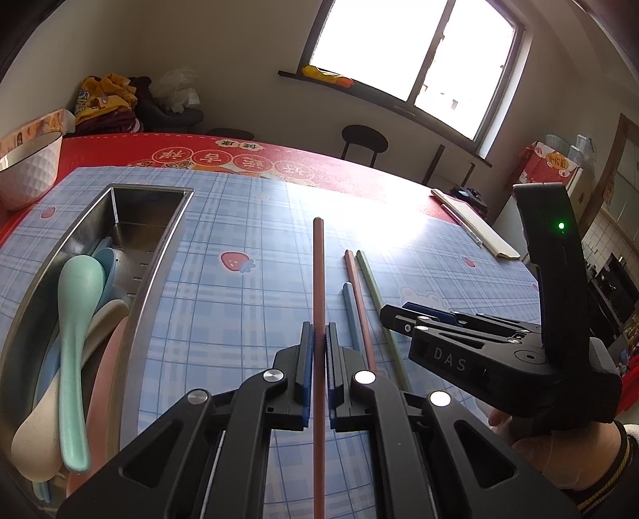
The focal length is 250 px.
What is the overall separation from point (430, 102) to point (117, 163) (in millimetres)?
1656

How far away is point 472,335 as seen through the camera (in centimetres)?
10.9

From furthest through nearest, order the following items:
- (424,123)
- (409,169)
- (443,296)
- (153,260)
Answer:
(409,169)
(424,123)
(443,296)
(153,260)

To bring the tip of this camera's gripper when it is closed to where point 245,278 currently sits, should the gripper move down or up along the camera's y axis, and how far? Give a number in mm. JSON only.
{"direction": "up", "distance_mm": 24}

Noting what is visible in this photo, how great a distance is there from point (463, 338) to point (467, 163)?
5.786 feet

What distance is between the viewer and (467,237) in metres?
0.44

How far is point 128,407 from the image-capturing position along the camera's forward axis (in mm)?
73

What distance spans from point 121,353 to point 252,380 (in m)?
0.07

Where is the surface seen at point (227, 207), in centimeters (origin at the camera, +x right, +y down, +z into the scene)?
(-10.1, -6.5, 25.8)

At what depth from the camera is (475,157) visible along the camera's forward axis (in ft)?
4.43

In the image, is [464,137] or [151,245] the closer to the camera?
[151,245]

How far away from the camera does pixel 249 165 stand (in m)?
0.37

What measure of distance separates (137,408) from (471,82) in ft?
6.71

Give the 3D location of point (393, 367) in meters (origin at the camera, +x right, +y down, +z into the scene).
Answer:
(0.057, 0.077, 0.168)

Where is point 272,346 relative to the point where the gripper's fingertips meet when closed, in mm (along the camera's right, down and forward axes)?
(-29, 19, 24)

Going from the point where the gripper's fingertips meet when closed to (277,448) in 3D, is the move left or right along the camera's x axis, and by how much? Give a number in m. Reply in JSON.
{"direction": "left", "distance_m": 0.022}

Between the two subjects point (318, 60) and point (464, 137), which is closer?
point (318, 60)

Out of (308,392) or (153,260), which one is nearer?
(308,392)

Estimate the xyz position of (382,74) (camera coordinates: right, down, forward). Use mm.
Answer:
(368, -1091, 1060)

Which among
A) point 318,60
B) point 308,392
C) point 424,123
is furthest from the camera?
point 424,123

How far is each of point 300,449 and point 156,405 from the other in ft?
0.28

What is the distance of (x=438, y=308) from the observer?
23.9 cm

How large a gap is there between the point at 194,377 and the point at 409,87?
1641 millimetres

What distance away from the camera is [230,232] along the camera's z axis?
22.9 cm

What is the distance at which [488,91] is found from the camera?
1133 mm

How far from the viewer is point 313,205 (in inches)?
12.63

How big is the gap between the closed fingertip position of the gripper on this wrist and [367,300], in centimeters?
9.5
